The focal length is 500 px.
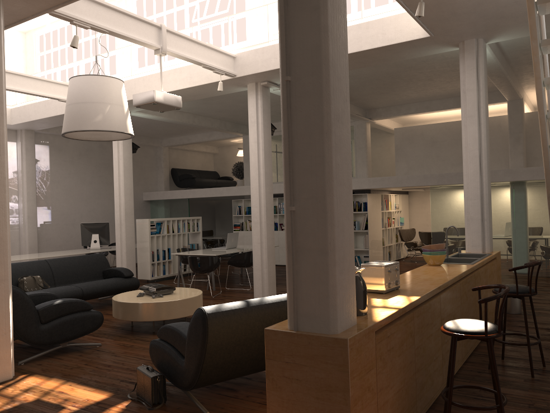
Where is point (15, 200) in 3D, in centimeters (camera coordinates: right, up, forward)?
(-866, 20, 1656)

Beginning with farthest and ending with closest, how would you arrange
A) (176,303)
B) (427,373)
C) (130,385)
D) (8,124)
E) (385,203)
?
(385,203) → (8,124) → (176,303) → (130,385) → (427,373)

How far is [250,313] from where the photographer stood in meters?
5.04

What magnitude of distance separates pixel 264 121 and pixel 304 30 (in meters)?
7.97

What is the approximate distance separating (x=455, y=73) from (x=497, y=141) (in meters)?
3.79

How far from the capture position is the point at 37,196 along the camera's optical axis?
17.2 m

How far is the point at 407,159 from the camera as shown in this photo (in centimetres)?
1659

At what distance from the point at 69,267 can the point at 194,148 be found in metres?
13.2

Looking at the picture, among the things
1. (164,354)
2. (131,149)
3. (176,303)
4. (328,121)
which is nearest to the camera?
(328,121)

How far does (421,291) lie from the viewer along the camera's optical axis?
5093 millimetres

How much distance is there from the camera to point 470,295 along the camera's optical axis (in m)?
6.80

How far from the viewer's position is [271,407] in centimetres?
371

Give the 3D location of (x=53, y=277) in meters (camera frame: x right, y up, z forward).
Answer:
(-4.83, -1.55, 10.78)

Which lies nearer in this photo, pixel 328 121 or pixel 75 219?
pixel 328 121

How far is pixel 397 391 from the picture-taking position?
13.7 feet

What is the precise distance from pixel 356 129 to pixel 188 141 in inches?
302

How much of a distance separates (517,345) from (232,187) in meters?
13.8

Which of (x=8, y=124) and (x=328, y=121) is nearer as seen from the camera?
(x=328, y=121)

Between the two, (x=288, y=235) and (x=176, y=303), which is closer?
(x=288, y=235)

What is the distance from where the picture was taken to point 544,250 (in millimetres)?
13543

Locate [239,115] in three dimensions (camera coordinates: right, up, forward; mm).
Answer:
(-1219, 3119, 17033)

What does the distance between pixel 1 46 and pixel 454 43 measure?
7.38 meters

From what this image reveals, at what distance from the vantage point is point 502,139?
15047 millimetres
